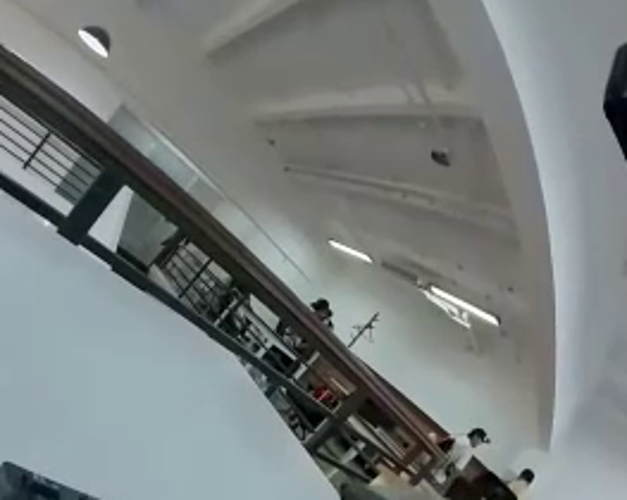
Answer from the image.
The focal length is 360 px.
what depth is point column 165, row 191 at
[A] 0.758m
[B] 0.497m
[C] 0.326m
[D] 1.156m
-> A
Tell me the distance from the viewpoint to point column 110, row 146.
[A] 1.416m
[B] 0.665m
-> B
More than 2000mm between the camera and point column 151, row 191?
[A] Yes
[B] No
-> B
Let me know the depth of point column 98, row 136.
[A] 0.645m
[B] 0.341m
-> A
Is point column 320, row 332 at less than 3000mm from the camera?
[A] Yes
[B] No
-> A
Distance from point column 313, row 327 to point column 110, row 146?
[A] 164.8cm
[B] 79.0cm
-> B
